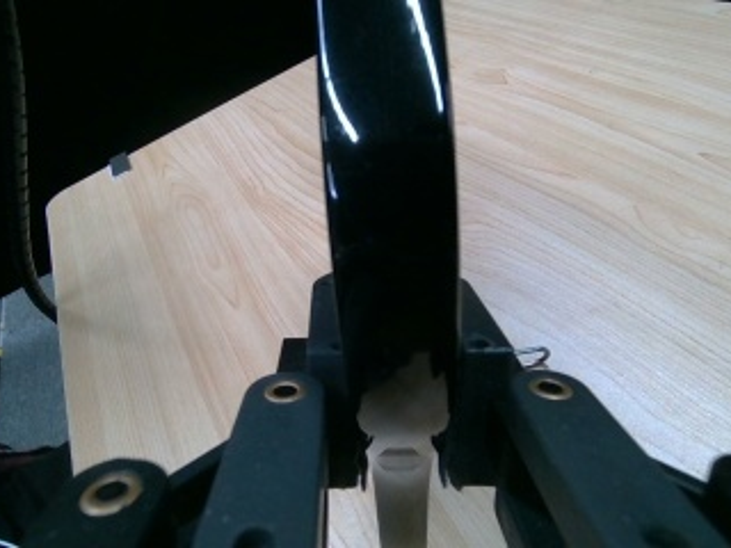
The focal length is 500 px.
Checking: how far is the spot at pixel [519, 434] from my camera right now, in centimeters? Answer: The camera is 6.9 centimeters from the spot at pixel [519, 434].
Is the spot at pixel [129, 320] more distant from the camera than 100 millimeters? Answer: Yes.
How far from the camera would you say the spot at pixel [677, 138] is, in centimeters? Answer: Close to 33.1 centimeters.
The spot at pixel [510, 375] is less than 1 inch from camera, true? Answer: No.
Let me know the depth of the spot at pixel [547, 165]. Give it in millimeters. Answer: 346 millimeters.
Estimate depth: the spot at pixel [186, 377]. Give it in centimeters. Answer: Maybe 29.7 centimeters.
